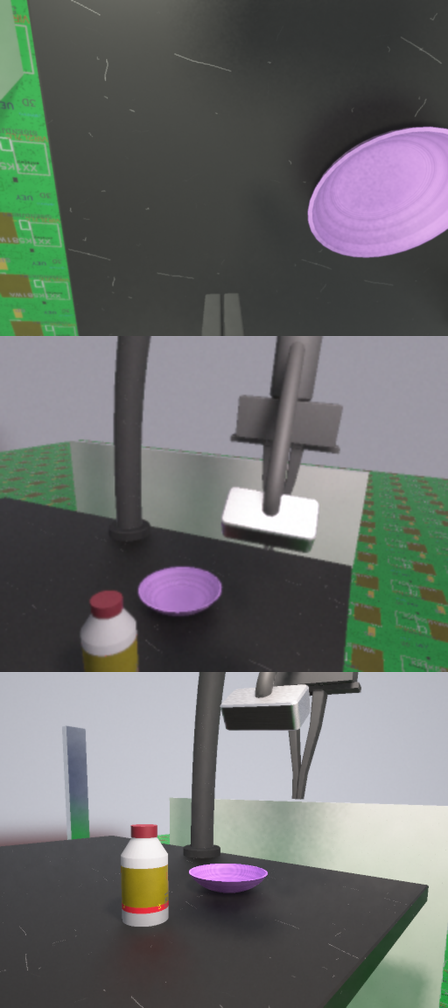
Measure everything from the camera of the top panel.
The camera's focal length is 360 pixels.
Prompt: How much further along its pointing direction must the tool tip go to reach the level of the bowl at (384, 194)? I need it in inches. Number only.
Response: 5.8

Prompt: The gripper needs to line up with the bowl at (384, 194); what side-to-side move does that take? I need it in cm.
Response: 12.9 right

